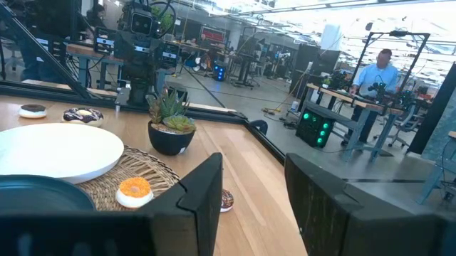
Question: Is the separation between the black plate at (x=33, y=193) and the tool tip below 0.46 metres? Reply YES or NO.
Answer: YES

